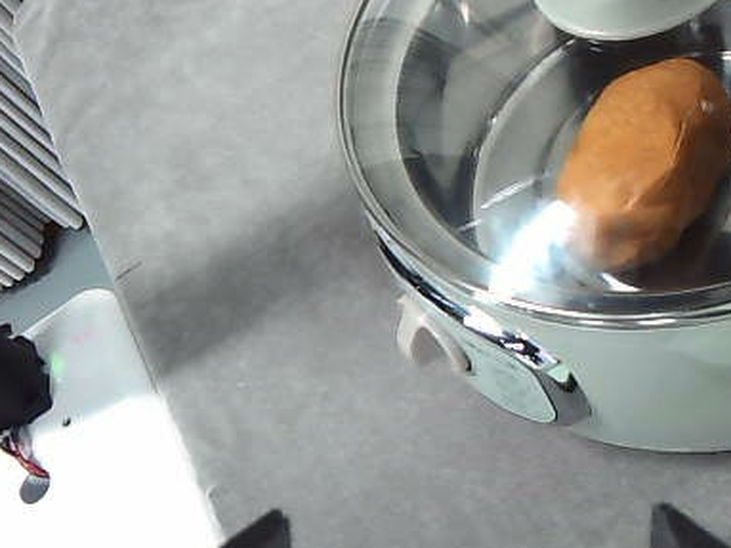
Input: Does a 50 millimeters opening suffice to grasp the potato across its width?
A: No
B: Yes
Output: A: No
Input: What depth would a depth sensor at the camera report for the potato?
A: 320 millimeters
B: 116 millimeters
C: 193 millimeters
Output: A: 320 millimeters
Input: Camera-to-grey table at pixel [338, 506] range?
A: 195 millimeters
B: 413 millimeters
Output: B: 413 millimeters
